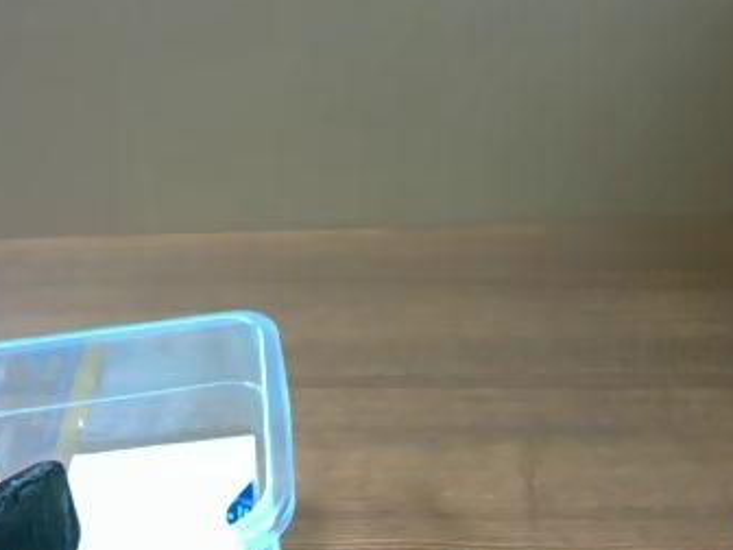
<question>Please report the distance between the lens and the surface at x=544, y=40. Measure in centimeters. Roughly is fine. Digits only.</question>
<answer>55</answer>
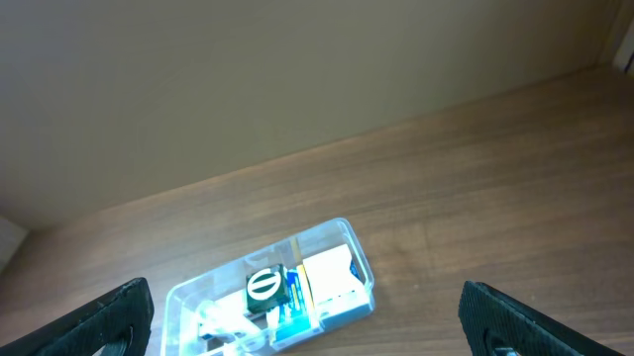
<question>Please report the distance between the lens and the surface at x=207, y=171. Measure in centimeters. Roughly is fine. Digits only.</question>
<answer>84</answer>
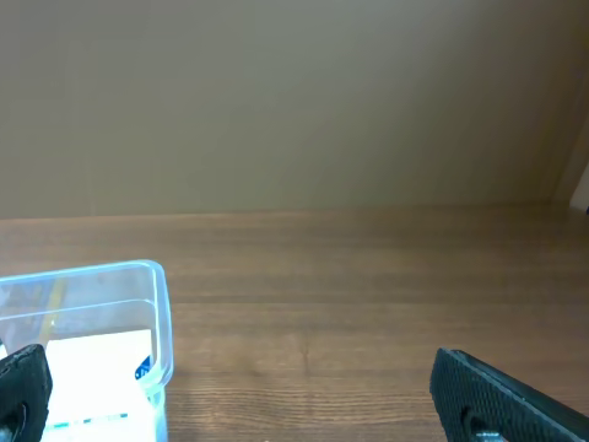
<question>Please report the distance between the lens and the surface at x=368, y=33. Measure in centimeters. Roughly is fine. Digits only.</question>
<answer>54</answer>
